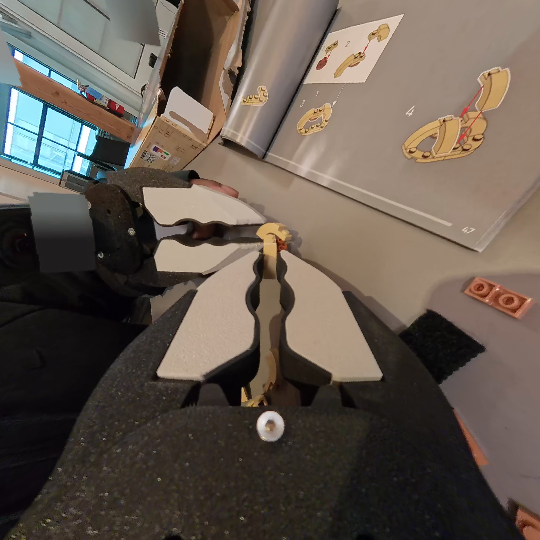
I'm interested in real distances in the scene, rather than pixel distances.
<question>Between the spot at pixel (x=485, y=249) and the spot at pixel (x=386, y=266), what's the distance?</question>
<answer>1.5 inches</answer>
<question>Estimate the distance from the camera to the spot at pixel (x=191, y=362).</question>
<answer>2.6 inches</answer>
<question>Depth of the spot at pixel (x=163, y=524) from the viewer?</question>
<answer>1.5 inches</answer>
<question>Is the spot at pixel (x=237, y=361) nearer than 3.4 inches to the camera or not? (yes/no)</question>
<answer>yes</answer>
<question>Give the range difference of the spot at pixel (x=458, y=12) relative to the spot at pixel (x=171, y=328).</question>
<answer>1.5 inches</answer>
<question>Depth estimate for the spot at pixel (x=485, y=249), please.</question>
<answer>3.5 inches</answer>
